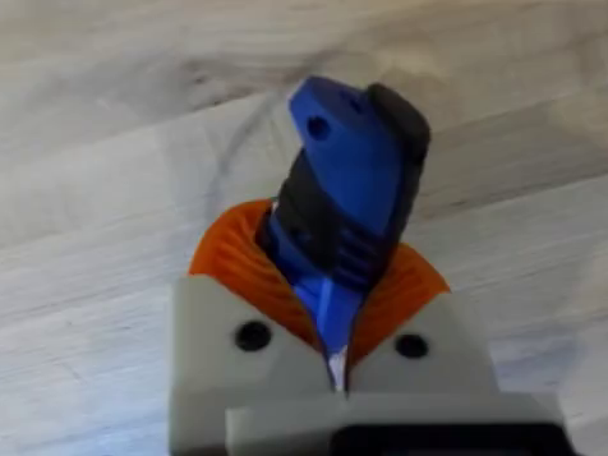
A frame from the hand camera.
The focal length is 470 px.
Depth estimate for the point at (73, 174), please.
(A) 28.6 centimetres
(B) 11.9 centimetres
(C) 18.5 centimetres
A
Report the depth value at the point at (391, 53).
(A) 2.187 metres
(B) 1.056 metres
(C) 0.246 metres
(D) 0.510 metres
C
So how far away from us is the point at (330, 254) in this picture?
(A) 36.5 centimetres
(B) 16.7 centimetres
B
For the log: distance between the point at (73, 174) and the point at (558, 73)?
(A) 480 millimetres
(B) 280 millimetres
B
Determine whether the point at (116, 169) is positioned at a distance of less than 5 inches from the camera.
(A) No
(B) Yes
A
